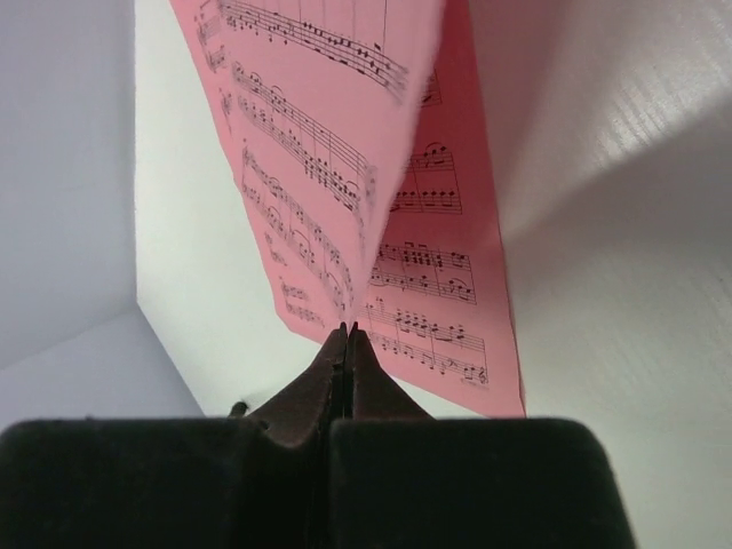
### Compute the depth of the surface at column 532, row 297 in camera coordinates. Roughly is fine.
170 millimetres.

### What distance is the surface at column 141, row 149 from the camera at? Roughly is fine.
449 millimetres.

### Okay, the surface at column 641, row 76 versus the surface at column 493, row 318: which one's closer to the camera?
The surface at column 641, row 76.

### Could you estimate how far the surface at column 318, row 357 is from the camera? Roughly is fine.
113 millimetres.

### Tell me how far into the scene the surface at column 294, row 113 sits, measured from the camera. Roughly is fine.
226 millimetres.

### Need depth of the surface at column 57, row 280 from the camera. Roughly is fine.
639 millimetres.

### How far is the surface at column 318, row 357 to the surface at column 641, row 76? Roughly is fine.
109 millimetres.

